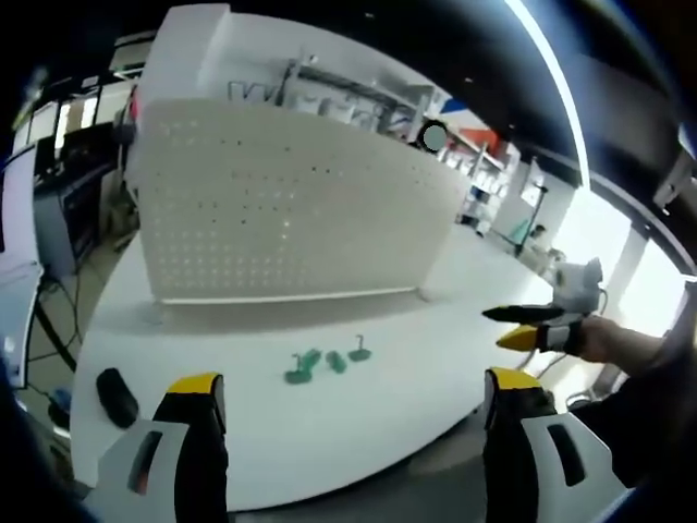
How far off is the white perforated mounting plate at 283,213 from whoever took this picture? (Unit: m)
0.377 metres.
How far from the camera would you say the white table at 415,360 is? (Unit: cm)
The white table at 415,360 sits about 44.4 centimetres away.
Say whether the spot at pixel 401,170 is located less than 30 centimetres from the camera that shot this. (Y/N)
N
